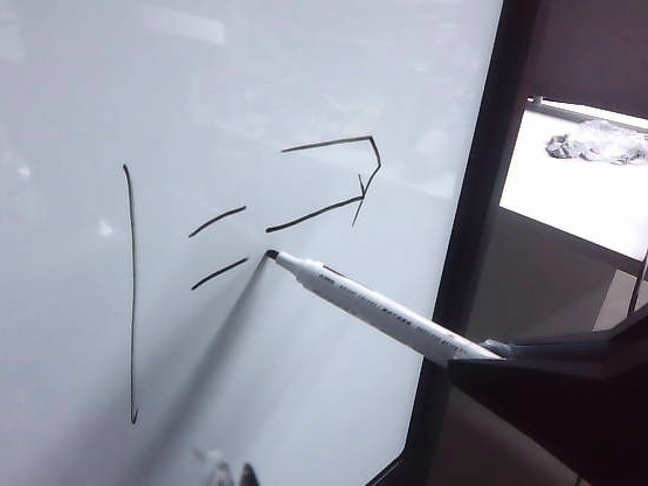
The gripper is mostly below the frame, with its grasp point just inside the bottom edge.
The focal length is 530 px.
| the slim white marker pen offset from gripper (L/R) (cm; use signs: + is left) | -6.6 |
| the slim white marker pen offset from the jaw tips along pointing direction (cm) | 12.5 |
